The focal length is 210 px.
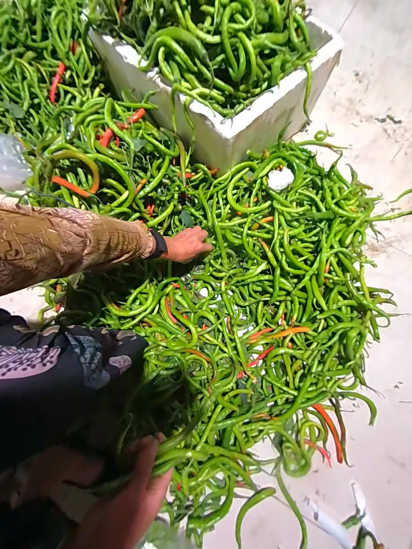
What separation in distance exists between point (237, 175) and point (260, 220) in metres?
0.150

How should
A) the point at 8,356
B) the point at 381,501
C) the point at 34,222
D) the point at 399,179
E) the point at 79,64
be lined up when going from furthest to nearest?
the point at 399,179
the point at 79,64
the point at 381,501
the point at 34,222
the point at 8,356

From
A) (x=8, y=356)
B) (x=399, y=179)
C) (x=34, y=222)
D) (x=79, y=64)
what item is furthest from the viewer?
(x=399, y=179)

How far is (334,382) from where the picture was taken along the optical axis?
0.551 meters

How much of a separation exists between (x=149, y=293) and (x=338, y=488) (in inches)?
27.63

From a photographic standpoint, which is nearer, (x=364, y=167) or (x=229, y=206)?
(x=229, y=206)

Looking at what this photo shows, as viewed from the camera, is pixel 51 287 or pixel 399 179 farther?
pixel 399 179

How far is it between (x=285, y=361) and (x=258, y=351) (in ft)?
0.240

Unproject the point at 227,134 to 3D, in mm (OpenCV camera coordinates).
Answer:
(53, -338, 504)

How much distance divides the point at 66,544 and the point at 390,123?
4.398ft

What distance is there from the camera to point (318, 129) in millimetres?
800

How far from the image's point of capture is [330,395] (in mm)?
533

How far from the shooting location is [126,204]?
0.542 meters

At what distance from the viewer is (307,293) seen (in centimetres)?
54.6

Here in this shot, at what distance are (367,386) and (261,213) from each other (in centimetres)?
56.2

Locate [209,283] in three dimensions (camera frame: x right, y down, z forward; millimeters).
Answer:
(11, 27, 628)

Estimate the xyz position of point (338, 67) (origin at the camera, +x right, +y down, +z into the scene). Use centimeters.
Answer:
(55.2, -86.4, 87.2)

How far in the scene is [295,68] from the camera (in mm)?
525

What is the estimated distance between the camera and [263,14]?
1.553ft

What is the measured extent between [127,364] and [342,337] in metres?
0.507

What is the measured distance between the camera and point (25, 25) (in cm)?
65.5

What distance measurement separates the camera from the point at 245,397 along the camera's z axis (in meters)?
0.547

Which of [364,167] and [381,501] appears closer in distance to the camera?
[381,501]
